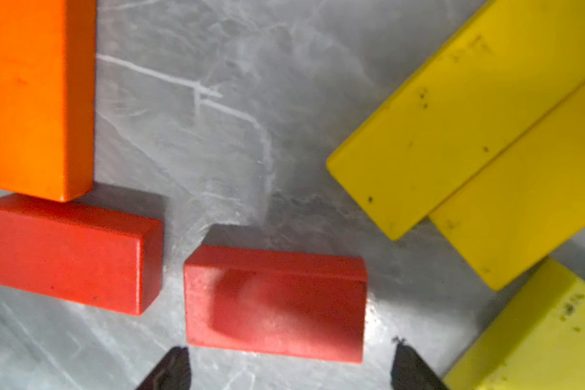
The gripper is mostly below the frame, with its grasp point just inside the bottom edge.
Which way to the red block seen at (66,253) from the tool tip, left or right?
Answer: Left.
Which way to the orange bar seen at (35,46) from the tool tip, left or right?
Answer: Left.
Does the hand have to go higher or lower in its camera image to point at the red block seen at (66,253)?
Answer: Up.
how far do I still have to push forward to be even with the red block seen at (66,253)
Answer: Around 25 mm.
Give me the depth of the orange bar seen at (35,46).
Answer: Around 96 mm.
